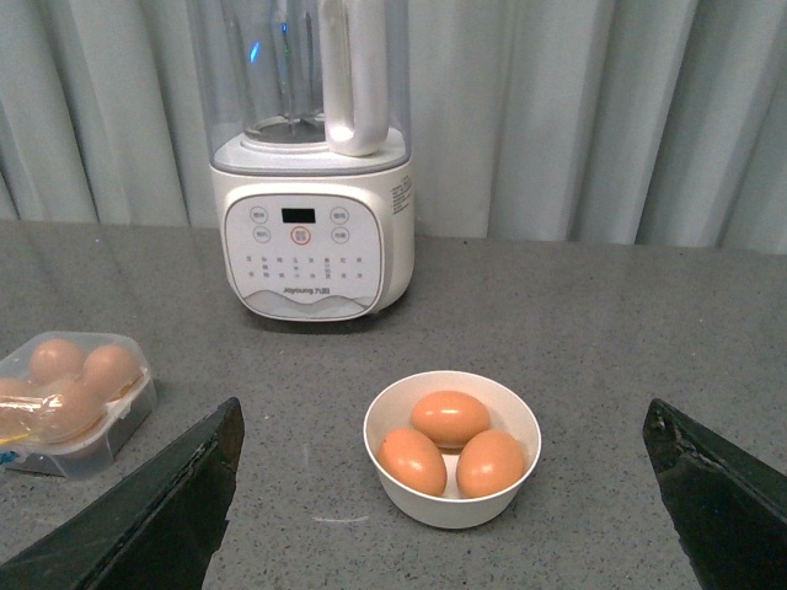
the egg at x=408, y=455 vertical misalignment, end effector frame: Down: 6.8 inches.
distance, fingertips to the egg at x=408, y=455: 8.9 inches.
